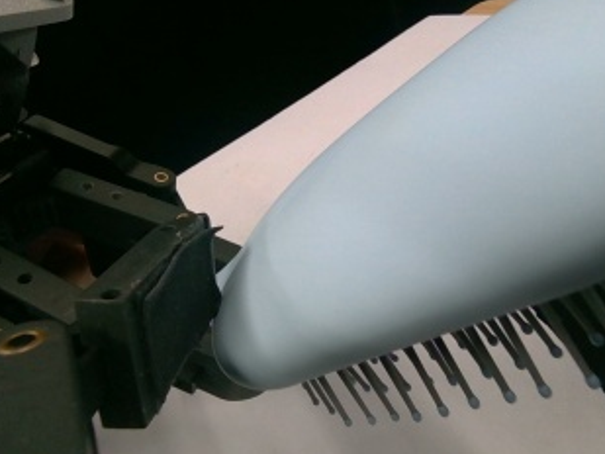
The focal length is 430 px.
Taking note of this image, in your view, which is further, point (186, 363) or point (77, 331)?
point (186, 363)

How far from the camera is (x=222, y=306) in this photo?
0.292ft

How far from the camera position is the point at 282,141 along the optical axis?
1.352ft

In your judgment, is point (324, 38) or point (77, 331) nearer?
point (77, 331)

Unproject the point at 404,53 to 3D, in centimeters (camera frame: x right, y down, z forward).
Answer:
(11.2, -19.0, 45.8)

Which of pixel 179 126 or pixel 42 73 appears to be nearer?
pixel 42 73

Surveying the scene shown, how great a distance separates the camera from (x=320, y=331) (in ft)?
0.24

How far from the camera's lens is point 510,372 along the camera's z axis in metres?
0.16

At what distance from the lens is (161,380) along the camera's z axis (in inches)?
2.82

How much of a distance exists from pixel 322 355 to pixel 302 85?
3.792 ft

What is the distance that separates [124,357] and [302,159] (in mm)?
315

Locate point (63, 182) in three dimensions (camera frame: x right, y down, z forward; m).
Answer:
(-0.076, -0.014, 0.144)

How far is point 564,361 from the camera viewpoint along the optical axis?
0.16 metres

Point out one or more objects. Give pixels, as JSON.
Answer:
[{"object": "bristles", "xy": [535, 376]}]

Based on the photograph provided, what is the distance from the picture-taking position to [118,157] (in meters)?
0.15

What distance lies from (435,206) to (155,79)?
1.03 metres

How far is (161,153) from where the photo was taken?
1.06 metres

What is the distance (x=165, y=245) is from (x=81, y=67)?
3.222ft
